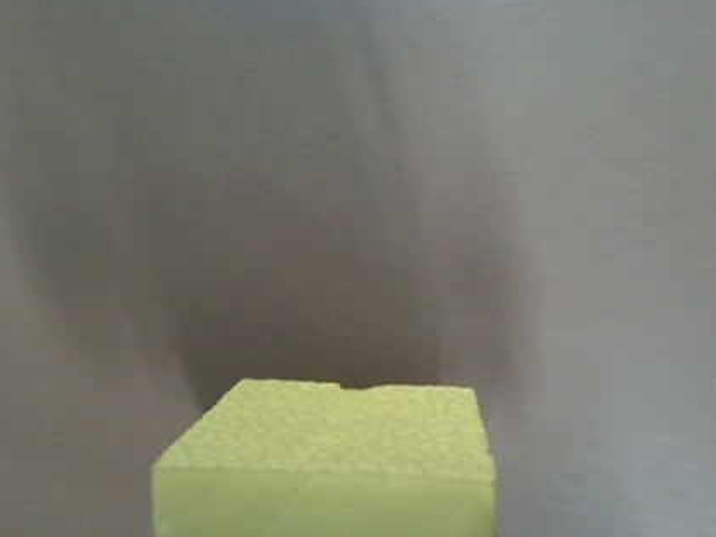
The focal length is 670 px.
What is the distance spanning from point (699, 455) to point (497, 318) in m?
0.07

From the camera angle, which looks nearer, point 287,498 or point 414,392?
point 287,498

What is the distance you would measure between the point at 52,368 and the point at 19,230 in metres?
0.04

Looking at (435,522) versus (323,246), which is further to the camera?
(323,246)

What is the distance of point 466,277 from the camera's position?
184 mm

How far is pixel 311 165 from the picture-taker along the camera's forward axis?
0.19 metres

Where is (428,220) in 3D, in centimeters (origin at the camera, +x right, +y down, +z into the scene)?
(2.0, -1.3, 18.4)

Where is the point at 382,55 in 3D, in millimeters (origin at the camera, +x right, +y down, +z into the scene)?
(7, -57, 183)

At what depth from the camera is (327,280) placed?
19.1 centimetres

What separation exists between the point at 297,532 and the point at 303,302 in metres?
0.09

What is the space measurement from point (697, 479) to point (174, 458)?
0.473 feet

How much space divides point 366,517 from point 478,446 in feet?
0.09

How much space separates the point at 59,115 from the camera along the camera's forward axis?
200 mm

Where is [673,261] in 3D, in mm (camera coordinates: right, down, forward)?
(84, -2, 174)

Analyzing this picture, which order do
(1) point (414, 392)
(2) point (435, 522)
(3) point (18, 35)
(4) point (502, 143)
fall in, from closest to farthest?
1. (2) point (435, 522)
2. (1) point (414, 392)
3. (4) point (502, 143)
4. (3) point (18, 35)

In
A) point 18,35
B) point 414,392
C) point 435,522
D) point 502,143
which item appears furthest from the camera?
point 18,35

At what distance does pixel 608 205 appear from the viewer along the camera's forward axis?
0.577ft

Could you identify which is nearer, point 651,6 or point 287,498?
point 287,498

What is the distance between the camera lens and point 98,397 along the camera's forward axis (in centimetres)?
20.6

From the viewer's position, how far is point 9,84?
0.20 meters

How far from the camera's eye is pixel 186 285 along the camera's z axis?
198mm

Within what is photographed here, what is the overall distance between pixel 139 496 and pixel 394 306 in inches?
3.99

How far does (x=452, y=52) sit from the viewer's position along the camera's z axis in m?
0.18
